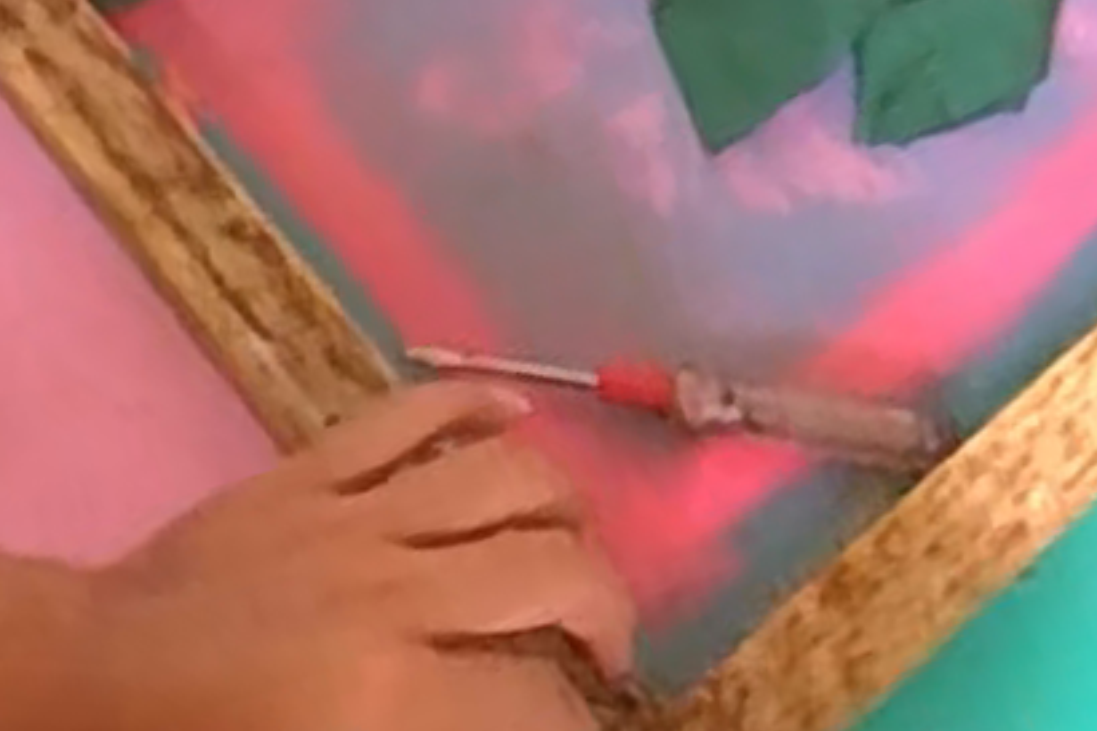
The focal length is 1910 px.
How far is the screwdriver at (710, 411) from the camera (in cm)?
58.7
